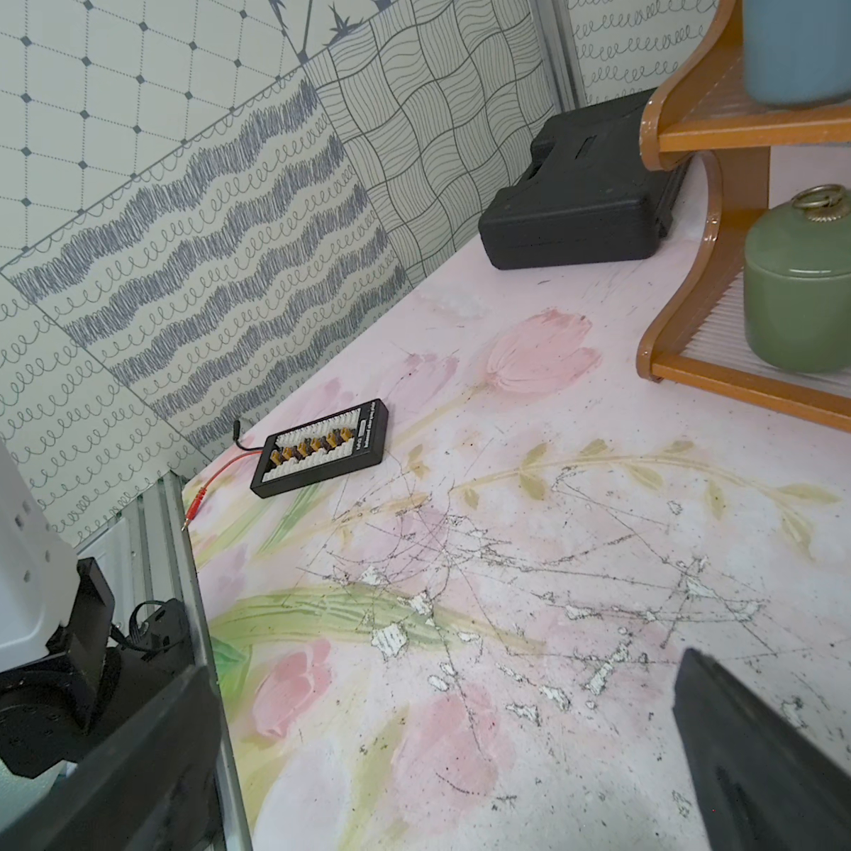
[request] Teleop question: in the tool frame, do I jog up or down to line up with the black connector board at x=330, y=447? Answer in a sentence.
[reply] For pointing at the black connector board at x=330, y=447, the required vertical shift in the tool frame is down.
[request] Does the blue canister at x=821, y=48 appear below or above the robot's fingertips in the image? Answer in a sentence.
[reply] The blue canister at x=821, y=48 appears above the robot's fingertips in the image.
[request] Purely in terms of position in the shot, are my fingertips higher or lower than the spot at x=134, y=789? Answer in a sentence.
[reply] In the shot, the fingertips appear higher than the spot at x=134, y=789.
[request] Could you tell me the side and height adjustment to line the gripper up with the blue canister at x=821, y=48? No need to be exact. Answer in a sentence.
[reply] The alignment correction needed for the blue canister at x=821, y=48 in the gripper's frame is 17 cm to the right and 13 cm up.
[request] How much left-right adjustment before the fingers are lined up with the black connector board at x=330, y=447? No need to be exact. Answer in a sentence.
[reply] The sideways correction needed to align the end effector with the black connector board at x=330, y=447 is 11 cm to the left.
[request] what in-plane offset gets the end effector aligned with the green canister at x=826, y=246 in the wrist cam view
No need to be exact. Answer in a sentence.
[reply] The alignment correction needed for the green canister at x=826, y=246 in the gripper's frame is 20 cm to the right and 5 cm up.
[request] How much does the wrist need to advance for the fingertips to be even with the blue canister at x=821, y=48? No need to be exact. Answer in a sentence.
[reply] Moving straight along its axis, the tool tip reaches the level of the blue canister at x=821, y=48 after 20 cm.
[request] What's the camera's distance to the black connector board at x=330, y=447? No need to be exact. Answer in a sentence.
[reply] The black connector board at x=330, y=447 appears at a camera distance of 47 cm.
